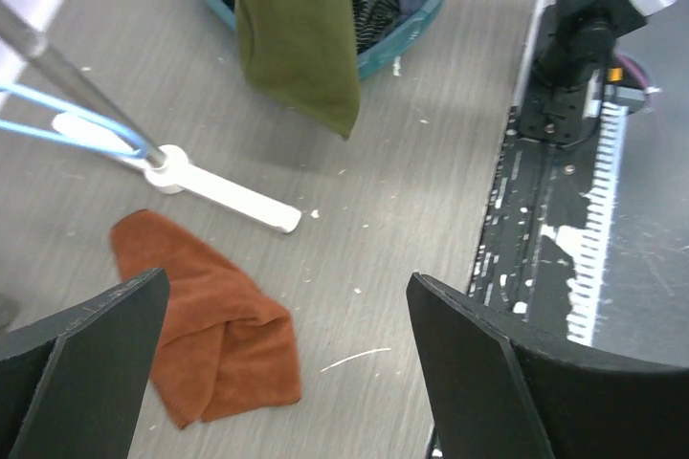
Moving straight along its axis, the tool tip reaches the level of the rust-brown cloth at column 225, row 370 after four inches.
The side offset from the fingertips to the teal basket at column 377, row 56 works out to four inches right.
From the hand's current position, the rust-brown cloth at column 225, row 370 is to the left.
Measured along the approach axis, the fingertips are short of the teal basket at column 377, row 56 by fifteen inches.
